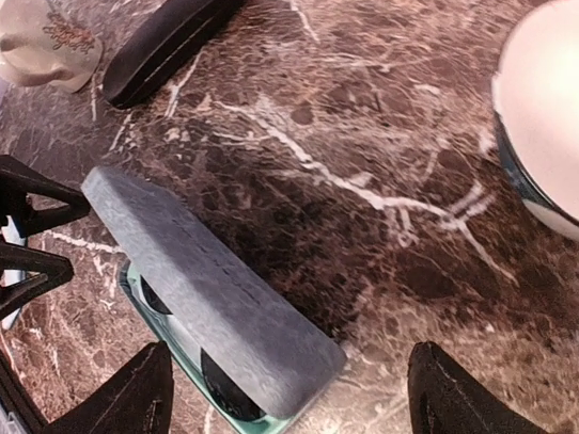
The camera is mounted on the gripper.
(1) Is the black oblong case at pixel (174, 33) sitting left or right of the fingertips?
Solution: left
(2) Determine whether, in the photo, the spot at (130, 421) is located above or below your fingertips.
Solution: below
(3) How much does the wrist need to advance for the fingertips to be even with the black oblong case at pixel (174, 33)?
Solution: 22.5 cm
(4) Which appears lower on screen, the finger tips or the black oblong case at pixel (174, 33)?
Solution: the finger tips
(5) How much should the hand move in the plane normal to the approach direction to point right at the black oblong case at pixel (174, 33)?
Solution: left: 9.1 cm; up: 7.7 cm
